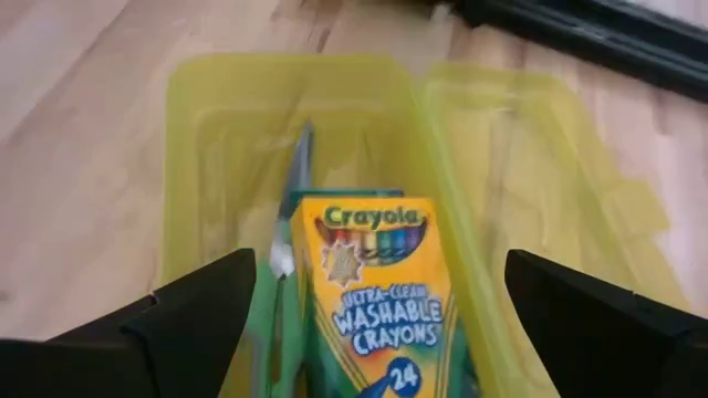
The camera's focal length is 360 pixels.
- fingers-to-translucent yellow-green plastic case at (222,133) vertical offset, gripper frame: Up: 0.018 m
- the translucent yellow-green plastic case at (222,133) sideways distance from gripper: Left: 0.088 m
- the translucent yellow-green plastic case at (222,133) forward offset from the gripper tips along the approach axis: 0.124 m
